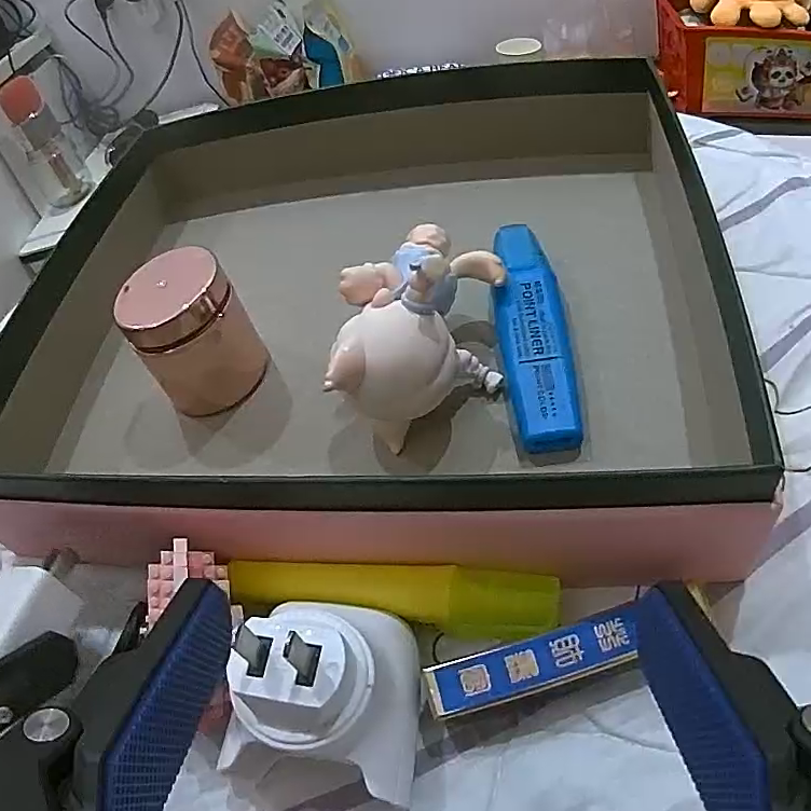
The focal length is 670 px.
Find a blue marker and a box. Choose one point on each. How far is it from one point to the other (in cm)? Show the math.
Blue marker: pixel (535, 345), depth ≈ 23.3 cm
Box: pixel (62, 447), depth ≈ 27.0 cm
Difference across the image ≈ 20.8 cm
Depth difference = 27.0 - 23.3 = 3.7 cm
Distance = √(difference across the image² + depth difference²) = √(20.8² + 3.7²) = 21.1 cm
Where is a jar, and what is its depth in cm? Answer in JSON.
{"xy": [181, 316], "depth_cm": 22.3}
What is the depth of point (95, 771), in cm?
6.5
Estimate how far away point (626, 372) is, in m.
0.236
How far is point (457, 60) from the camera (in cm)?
107.6
